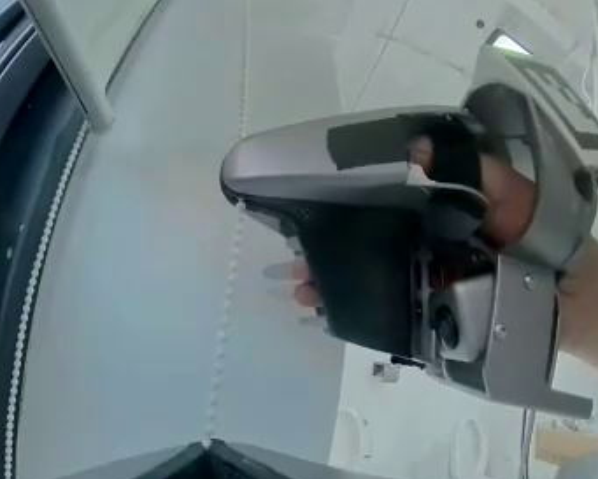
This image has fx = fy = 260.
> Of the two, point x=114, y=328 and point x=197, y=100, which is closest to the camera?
point x=114, y=328
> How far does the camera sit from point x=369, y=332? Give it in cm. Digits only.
13.1
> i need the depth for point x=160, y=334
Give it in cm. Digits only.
14.6
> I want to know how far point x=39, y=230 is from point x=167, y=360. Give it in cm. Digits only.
13.3
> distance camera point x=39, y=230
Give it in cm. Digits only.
12.9
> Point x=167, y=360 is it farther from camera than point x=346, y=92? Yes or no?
no
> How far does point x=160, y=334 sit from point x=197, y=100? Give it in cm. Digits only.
20.6
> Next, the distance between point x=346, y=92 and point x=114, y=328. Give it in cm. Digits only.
215.6
